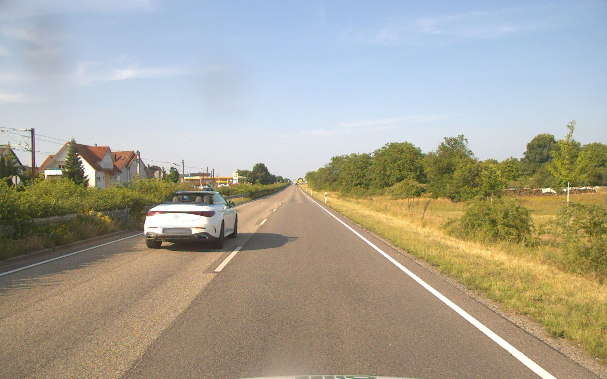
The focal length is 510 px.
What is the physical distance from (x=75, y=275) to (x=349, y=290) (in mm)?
4735

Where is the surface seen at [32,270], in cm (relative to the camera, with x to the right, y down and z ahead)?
(-495, 143, 915)

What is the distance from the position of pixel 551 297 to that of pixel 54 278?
7.86 meters

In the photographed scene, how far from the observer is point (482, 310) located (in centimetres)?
649

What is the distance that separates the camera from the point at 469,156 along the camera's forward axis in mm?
49469

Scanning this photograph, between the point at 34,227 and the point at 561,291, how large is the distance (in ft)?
34.7

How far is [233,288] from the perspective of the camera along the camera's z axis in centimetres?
766

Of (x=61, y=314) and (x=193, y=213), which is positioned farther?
(x=193, y=213)

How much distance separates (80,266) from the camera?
9600 millimetres

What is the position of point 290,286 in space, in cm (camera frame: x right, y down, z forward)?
(-28, 146, 781)

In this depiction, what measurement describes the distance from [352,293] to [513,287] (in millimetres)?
2756

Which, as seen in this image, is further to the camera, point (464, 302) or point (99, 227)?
point (99, 227)

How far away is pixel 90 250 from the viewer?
1195 cm

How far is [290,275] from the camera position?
8.76 meters

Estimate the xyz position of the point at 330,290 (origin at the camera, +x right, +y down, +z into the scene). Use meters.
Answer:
(0.33, 1.49, 7.66)

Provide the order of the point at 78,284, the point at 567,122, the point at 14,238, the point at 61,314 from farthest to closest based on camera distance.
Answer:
the point at 567,122 → the point at 14,238 → the point at 78,284 → the point at 61,314

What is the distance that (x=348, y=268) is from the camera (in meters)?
9.73

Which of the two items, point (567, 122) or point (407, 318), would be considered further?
point (567, 122)

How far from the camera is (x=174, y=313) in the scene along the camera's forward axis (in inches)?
240

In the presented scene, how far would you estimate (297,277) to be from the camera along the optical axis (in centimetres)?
864

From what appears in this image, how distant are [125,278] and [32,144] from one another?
4253 centimetres

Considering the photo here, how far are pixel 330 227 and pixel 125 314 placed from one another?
45.0 ft

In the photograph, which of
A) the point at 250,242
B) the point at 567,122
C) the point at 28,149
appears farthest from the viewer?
the point at 28,149
